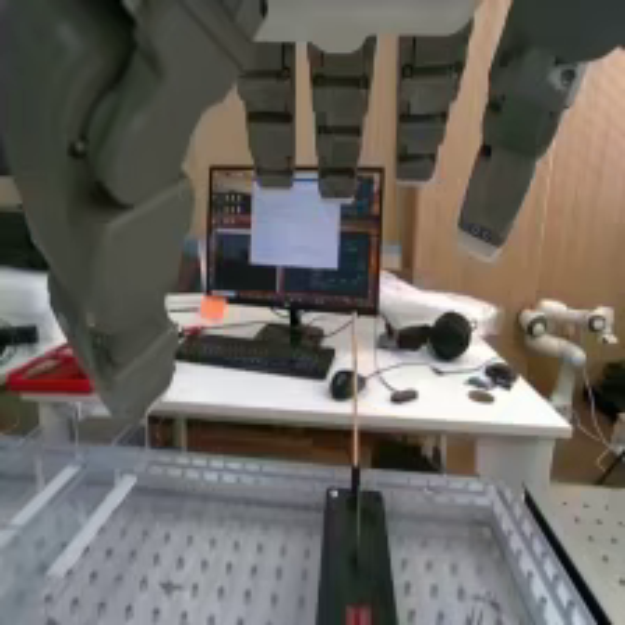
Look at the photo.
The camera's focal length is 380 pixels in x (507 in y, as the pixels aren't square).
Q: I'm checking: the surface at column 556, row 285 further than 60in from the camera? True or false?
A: true
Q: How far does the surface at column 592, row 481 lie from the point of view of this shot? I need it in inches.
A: 79.0in
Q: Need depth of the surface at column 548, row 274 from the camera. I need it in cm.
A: 266.8cm
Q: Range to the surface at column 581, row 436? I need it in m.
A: 2.387m
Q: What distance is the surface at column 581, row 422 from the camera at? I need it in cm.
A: 254.9cm
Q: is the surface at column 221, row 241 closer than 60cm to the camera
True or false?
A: false
